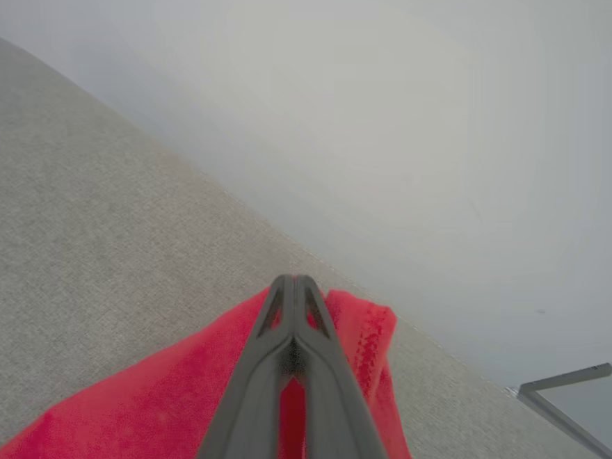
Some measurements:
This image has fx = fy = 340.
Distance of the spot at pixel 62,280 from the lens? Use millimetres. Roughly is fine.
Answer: 232 mm.
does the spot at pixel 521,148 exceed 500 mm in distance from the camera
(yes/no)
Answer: No.
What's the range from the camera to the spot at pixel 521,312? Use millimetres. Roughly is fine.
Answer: 415 mm.
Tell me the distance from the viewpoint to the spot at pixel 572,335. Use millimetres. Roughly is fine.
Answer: 402 mm.
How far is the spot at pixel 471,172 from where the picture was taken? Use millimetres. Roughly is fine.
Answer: 329 mm.
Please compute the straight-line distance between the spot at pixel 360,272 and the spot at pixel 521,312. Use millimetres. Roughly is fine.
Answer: 202 mm.
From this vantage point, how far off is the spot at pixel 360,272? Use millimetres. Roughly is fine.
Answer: 510 mm.
